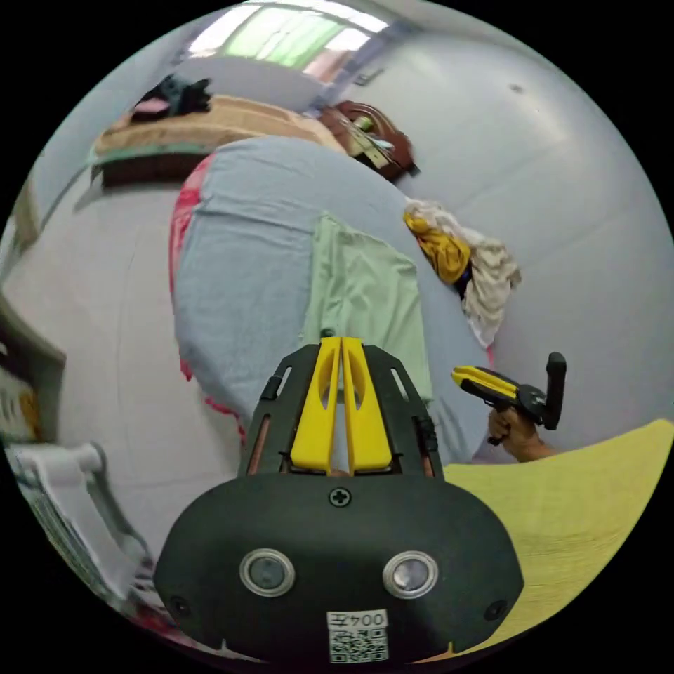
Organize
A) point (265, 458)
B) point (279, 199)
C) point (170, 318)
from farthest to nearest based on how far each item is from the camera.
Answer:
point (170, 318) → point (279, 199) → point (265, 458)

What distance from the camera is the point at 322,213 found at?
0.432m

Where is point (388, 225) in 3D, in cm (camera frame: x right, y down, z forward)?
(17.8, -43.7, 63.8)

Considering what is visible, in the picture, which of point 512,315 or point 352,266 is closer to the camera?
point 352,266

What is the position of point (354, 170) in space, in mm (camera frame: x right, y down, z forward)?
(65, -809, 709)

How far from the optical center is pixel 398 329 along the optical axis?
0.417 m

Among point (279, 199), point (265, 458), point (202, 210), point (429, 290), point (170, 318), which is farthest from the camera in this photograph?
point (170, 318)

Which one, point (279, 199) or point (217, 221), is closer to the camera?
point (217, 221)

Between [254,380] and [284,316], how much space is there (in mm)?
105

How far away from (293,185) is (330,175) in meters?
0.246

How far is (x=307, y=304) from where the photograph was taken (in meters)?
0.315

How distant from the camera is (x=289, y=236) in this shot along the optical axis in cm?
34.2

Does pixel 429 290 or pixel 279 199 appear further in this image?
pixel 429 290

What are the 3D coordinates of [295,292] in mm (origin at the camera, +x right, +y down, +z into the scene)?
(-72, -84, 309)

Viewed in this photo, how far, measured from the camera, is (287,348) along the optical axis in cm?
27.0

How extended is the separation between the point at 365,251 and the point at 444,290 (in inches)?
18.39

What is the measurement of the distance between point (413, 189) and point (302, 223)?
157.9 centimetres

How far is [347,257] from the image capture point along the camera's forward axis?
398 mm

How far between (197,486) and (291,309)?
3.274ft

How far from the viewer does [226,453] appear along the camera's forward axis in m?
0.780

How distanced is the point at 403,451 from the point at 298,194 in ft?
1.814

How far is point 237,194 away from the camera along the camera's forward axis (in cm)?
30.1

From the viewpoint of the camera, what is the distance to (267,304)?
273 mm
